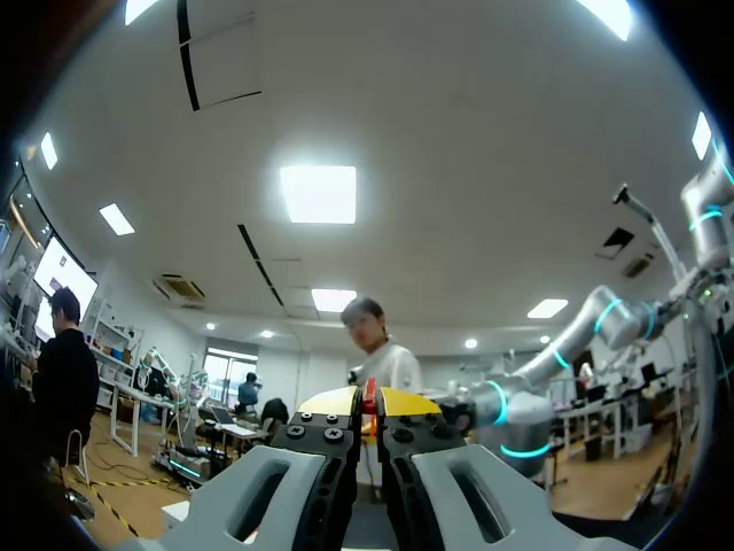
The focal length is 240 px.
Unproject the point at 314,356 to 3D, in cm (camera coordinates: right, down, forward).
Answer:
(-121.3, 153.2, 487.0)

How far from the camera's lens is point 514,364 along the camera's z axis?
457.7 cm

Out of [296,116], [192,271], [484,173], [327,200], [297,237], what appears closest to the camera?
[296,116]

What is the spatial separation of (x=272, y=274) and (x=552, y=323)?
527.1 centimetres

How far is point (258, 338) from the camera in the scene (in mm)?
4572

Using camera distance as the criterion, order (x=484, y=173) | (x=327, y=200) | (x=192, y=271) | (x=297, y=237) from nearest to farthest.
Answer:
1. (x=484, y=173)
2. (x=327, y=200)
3. (x=297, y=237)
4. (x=192, y=271)

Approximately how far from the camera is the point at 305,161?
5.212ft

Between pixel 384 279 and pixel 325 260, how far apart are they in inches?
29.49

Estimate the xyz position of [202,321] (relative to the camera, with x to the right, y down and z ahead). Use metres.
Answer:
(-3.505, 0.790, 4.086)

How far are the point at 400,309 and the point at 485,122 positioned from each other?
107.45 inches

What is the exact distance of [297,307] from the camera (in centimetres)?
353.8

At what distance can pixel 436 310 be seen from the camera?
3.516 metres

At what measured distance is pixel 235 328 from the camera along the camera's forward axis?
13.906 ft

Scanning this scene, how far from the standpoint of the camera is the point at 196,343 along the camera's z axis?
476.1cm

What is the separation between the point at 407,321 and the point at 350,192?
2.566 meters

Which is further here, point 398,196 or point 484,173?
point 398,196

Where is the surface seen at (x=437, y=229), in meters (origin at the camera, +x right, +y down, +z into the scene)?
(0.599, -0.503, 2.149)

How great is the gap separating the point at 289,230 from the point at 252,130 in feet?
3.468

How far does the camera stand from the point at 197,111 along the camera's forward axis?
3.518 feet

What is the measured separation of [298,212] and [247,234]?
714mm

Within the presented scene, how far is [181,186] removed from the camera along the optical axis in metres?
1.614

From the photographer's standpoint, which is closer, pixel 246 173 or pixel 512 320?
pixel 246 173
